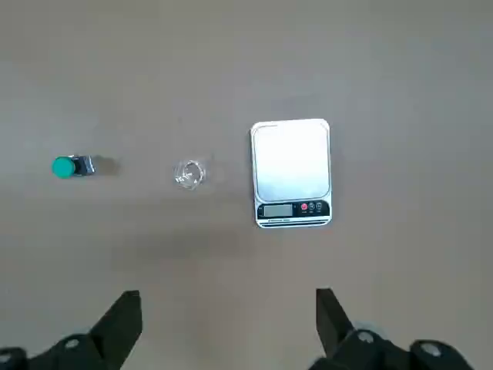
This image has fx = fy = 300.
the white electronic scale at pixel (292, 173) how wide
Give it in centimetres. 14.8
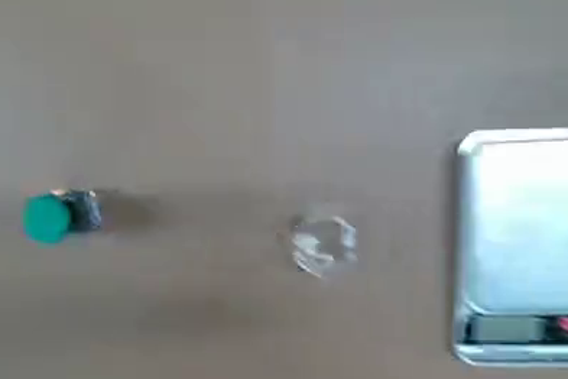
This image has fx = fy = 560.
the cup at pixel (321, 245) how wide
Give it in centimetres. 5.9
